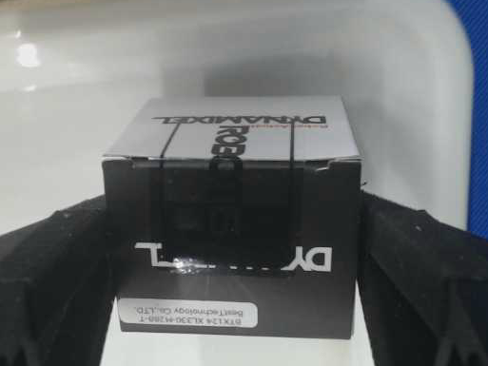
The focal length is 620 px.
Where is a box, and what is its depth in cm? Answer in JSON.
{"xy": [232, 192], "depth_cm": 13.7}
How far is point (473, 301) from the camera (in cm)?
8.7
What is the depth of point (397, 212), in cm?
13.0
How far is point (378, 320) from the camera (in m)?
0.138
